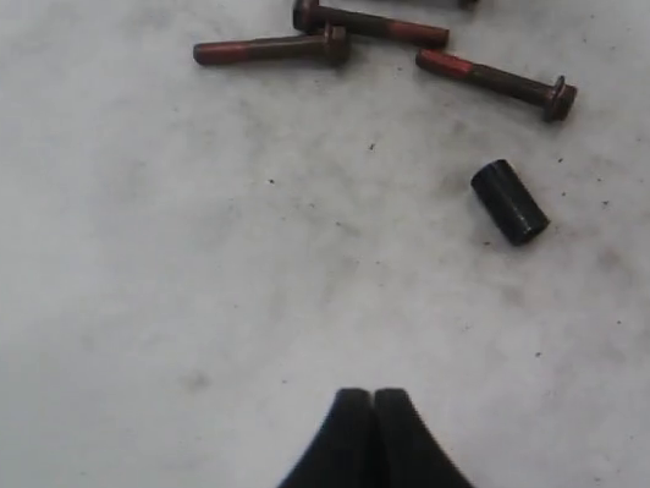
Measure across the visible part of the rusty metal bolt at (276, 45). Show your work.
Actual span ≈ 7.2 cm
Opposite edges: (196, 45), (348, 45)
Span in the image = 348 - 196 = 152 px
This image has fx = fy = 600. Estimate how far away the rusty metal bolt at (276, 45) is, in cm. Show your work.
Depth = focal length × actual span / span in the image = 600 × 7.2 / 152 = 28.4 cm
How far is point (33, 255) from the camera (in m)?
0.259
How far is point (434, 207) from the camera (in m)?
0.260
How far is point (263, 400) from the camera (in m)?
0.237
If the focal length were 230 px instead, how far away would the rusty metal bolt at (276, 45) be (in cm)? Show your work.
Depth = focal length × actual span / span in the image = 230 × 7.2 / 152 = 10.9 cm
